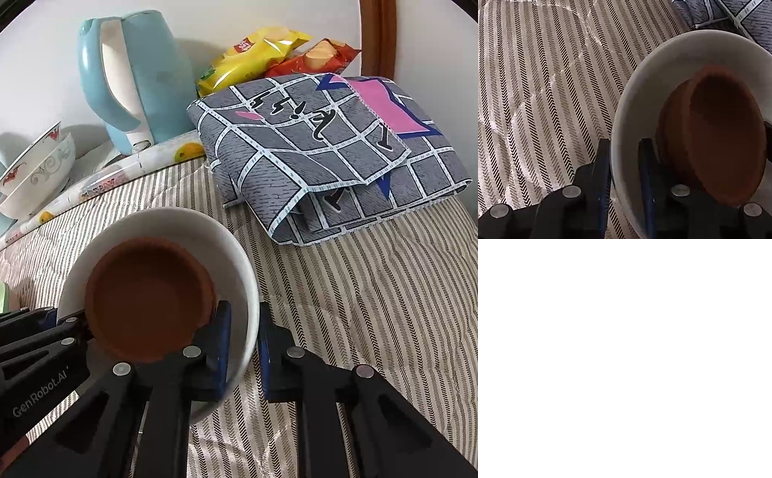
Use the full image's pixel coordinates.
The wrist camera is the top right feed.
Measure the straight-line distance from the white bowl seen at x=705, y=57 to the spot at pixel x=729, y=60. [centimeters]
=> 1.8
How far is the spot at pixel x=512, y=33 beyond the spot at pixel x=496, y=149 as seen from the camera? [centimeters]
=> 2.3
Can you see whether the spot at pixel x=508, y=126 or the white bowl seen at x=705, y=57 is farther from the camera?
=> spot at pixel x=508, y=126
